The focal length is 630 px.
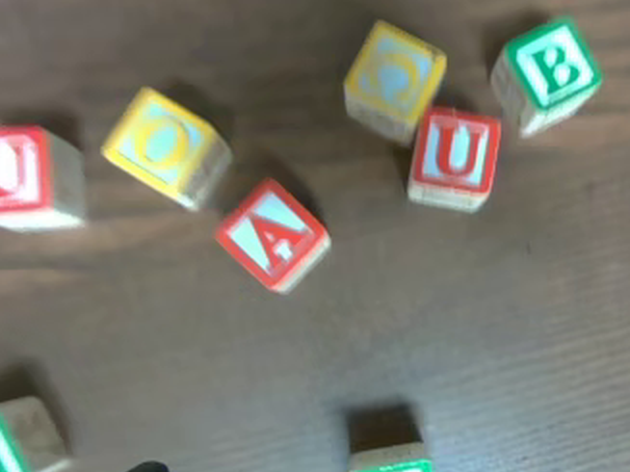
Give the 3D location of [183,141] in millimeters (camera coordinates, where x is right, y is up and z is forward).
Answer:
(-46, 33, 240)

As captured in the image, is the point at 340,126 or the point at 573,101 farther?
the point at 340,126

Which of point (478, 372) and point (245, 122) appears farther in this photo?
point (245, 122)

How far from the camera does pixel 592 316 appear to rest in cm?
24.7

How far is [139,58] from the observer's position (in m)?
0.28

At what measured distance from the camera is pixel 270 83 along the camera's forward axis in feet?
0.89

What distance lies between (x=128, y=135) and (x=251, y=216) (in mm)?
53

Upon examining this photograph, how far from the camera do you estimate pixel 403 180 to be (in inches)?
10.30

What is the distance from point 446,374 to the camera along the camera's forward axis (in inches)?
9.84

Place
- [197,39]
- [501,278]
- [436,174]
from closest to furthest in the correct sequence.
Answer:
[436,174], [501,278], [197,39]

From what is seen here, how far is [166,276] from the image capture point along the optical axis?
0.868 feet

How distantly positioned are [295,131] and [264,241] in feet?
0.19

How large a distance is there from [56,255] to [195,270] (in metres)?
0.05

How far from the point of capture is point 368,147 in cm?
26.5

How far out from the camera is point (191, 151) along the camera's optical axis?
0.24 m

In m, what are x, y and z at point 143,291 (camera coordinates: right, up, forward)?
(-0.067, -0.023, 0.264)

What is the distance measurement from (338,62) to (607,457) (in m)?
0.20

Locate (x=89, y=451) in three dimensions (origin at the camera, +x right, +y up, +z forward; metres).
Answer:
(-0.087, -0.085, 0.258)

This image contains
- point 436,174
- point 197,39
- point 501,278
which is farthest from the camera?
point 197,39

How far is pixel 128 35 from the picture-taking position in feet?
0.92

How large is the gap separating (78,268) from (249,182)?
0.248 ft

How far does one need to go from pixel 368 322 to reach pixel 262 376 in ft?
0.16

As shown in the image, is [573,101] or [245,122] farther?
[245,122]
